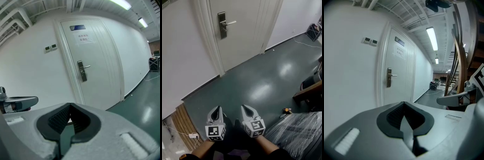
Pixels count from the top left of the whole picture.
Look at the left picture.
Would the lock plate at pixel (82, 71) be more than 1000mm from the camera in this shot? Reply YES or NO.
NO
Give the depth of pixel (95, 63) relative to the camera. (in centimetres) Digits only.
85.7
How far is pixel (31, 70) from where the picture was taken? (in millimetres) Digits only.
614
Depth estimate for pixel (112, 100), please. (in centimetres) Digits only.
106.1
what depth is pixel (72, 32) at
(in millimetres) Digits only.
699
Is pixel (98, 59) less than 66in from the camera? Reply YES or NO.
YES
